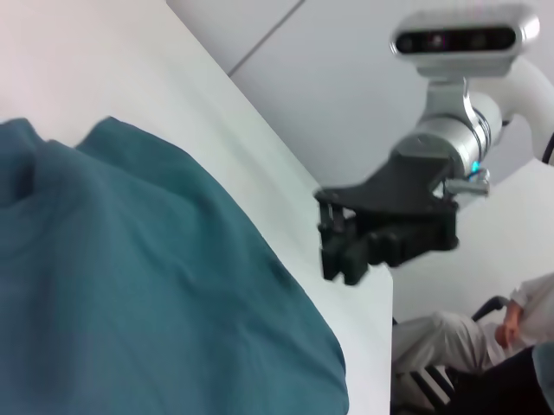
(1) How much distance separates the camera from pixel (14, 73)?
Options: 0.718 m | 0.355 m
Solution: 0.355 m
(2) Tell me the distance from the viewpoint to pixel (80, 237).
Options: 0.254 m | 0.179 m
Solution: 0.254 m
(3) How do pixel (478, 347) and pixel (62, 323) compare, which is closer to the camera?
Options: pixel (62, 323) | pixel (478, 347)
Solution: pixel (62, 323)
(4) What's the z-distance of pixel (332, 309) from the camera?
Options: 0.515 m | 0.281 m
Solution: 0.515 m
